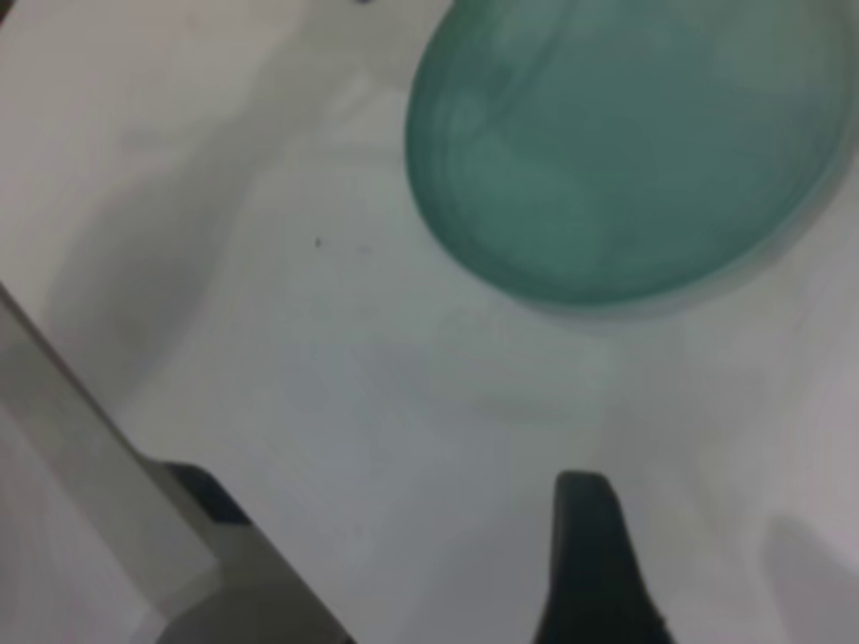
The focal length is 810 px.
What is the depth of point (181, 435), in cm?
46.0
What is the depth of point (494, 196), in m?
0.388
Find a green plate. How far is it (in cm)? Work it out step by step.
Position in the image: (631, 149)
Edges: (406, 153), (847, 153)
Apparent span = 847 - 406 = 441 px
True span ~ 19.6 cm
Depth = focal length * true span / apparent span = 810 * 19.6 / 441 = 36.0 cm
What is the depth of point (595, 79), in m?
0.378
